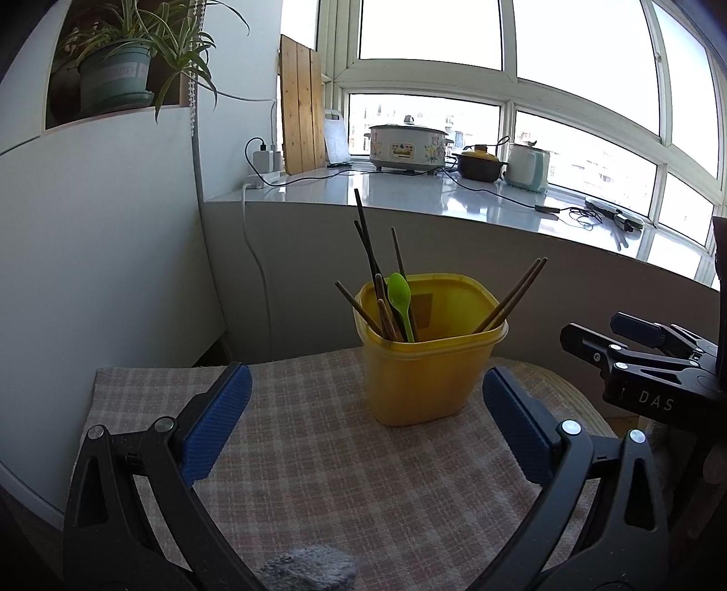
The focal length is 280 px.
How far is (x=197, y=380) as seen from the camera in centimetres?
31.8

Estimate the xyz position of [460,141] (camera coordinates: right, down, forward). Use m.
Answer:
(0.374, -0.576, 0.951)

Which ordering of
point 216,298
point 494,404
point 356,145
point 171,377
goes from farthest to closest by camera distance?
point 356,145 > point 216,298 > point 171,377 > point 494,404

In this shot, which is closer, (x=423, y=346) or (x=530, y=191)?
(x=423, y=346)

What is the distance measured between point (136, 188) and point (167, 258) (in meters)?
0.14

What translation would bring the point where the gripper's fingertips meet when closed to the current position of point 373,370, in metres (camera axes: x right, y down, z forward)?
(0.008, 0.040, 0.120)

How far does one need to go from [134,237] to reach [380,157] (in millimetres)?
696

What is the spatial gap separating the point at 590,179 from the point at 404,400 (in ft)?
4.02

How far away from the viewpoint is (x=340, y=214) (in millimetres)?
410

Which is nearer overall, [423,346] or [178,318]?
[423,346]

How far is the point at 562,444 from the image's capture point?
0.05m

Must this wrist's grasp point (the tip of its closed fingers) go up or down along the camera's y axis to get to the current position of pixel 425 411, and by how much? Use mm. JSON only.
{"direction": "down", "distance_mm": 96}

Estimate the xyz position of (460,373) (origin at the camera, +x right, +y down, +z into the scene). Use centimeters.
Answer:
(8.8, 7.9, 24.1)

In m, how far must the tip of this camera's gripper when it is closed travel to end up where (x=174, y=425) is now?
0.09

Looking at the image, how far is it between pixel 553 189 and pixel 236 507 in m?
1.26

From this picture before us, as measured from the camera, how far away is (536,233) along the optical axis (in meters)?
0.34

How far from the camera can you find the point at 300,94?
0.67m

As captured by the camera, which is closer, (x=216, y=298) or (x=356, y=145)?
(x=216, y=298)

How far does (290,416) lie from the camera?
0.29 m

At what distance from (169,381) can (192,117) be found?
0.45 metres

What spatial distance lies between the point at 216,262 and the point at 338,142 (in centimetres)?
70.2

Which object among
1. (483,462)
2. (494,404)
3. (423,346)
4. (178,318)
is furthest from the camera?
(178,318)

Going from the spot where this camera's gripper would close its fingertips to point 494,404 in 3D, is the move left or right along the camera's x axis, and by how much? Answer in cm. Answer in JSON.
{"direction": "right", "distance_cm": 4.8}

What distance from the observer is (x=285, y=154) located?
2.237 ft

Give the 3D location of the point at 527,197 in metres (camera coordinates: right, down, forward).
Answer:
(0.431, -0.242, 0.628)

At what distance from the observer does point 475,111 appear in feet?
2.84

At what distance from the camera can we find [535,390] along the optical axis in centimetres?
31.2
